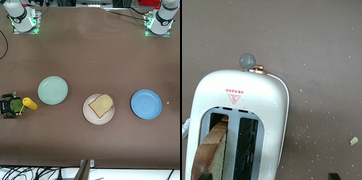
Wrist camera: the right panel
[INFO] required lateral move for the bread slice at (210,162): Left.
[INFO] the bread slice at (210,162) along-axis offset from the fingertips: 53mm.
